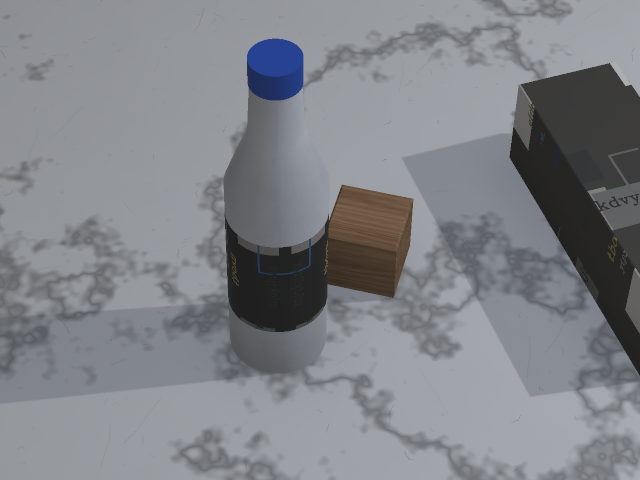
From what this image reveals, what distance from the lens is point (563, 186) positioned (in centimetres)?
111.7

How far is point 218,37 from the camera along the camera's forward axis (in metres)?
1.28

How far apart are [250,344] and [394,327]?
0.10m

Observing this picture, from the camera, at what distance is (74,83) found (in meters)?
1.25

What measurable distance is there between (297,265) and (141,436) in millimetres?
143

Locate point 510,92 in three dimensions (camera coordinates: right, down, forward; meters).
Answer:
(0.135, -0.105, 1.244)

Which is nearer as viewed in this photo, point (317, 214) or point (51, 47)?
point (317, 214)

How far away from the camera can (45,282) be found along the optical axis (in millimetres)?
1119

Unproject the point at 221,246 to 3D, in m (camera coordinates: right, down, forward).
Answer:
(-0.064, 0.004, 1.142)

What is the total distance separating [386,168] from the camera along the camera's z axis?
1.19 m

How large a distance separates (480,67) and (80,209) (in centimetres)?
31.0

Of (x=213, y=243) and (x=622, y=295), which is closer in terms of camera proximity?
(x=622, y=295)

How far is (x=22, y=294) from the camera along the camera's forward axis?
3.650ft

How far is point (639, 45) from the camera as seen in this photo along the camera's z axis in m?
1.28

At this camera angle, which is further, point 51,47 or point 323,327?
point 51,47

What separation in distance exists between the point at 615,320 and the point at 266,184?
26.1 centimetres

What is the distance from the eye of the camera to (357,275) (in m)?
1.10
